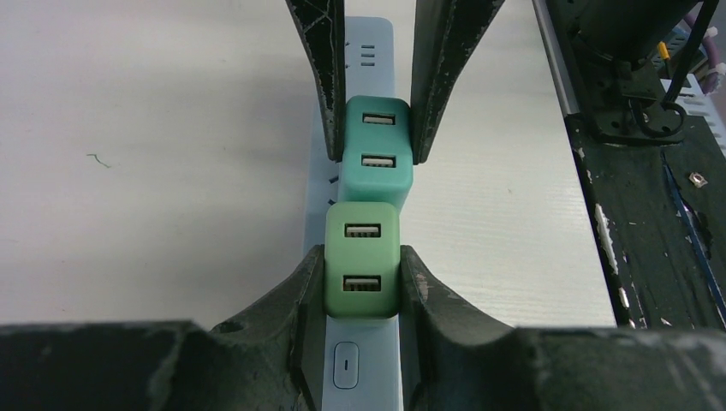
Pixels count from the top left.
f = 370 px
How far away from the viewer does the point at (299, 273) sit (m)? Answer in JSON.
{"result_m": 0.110}
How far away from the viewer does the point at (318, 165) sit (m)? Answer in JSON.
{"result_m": 0.200}
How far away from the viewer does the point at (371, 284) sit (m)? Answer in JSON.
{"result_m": 0.121}
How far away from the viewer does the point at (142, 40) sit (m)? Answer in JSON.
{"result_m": 0.266}
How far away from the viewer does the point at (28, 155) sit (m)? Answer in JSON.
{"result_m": 0.216}
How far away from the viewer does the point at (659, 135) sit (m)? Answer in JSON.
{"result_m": 0.262}
